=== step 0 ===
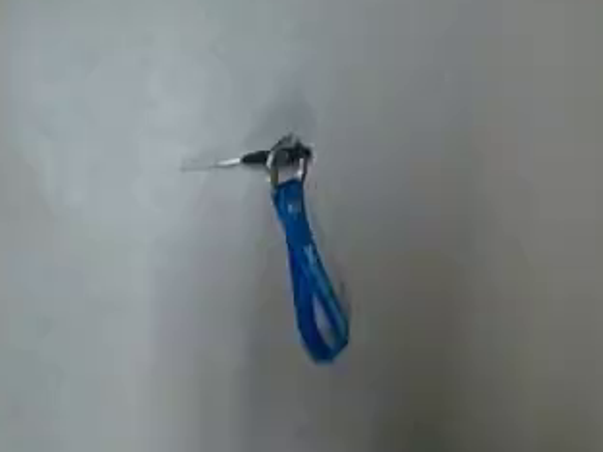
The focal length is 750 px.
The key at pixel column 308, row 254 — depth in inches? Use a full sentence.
The camera depth at the key at pixel column 308, row 254 is 15.6 inches.

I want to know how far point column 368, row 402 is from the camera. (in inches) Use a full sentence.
Along the camera's viewing axis, point column 368, row 402 is 16.1 inches out.

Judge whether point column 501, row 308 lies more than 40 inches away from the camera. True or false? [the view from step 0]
False.

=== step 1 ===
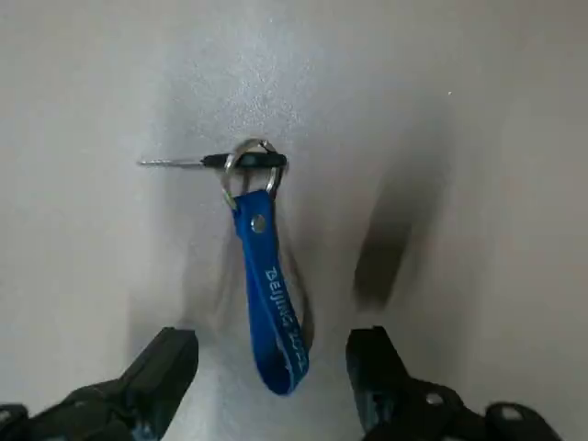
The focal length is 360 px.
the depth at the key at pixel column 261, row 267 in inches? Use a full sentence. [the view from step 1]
The range from the camera to the key at pixel column 261, row 267 is 6.0 inches.

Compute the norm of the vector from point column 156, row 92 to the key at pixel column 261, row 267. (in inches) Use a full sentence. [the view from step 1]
distance from point column 156, row 92 to the key at pixel column 261, row 267 is roughly 3.4 inches

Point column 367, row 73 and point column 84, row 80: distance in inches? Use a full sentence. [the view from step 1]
The straight-line distance between point column 367, row 73 and point column 84, row 80 is 4.8 inches.

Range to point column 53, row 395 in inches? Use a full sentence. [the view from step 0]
The distance between the lens and point column 53, row 395 is 15.6 inches.

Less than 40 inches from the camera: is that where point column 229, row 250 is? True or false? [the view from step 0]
True.

